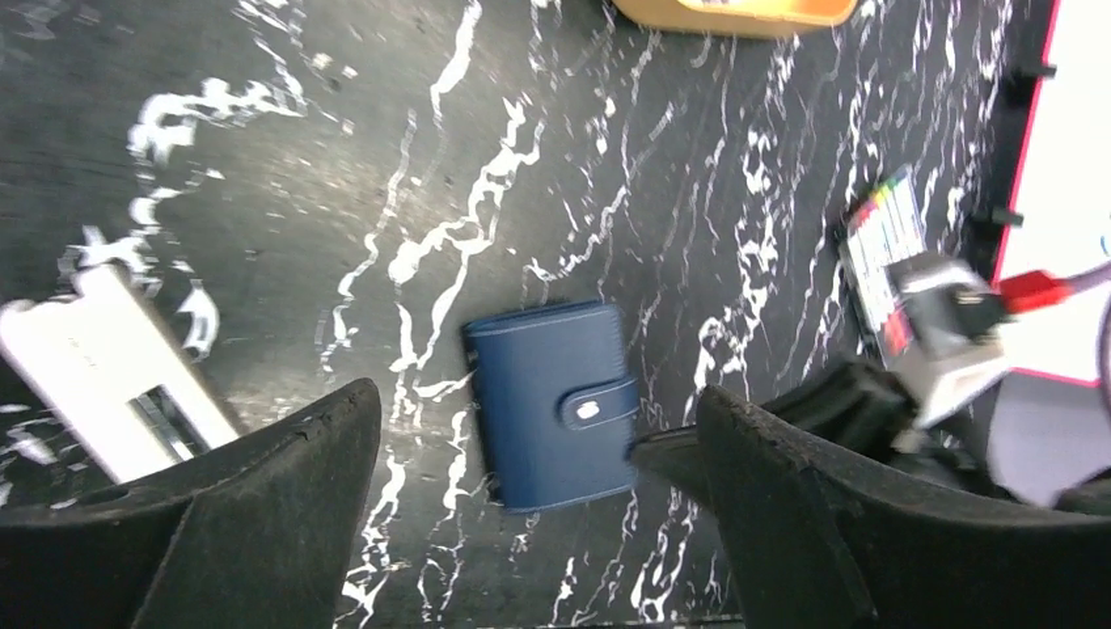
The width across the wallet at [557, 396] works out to 0.084 meters.
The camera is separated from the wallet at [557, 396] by 0.287 meters.
